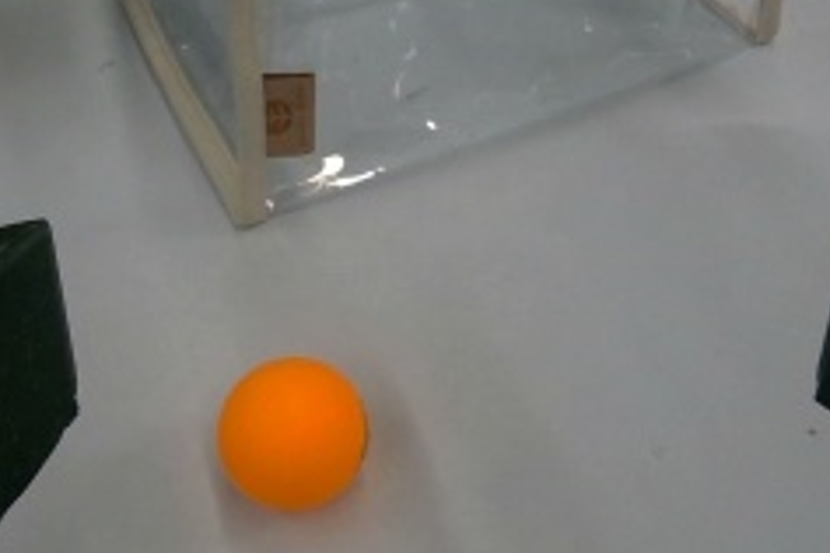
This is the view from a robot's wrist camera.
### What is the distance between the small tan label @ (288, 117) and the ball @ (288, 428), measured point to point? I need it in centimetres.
It comes to 11 cm.

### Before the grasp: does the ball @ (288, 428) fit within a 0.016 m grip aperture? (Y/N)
N

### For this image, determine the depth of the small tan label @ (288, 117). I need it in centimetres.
Roughly 25 cm.

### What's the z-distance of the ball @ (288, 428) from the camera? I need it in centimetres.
Approximately 19 cm.

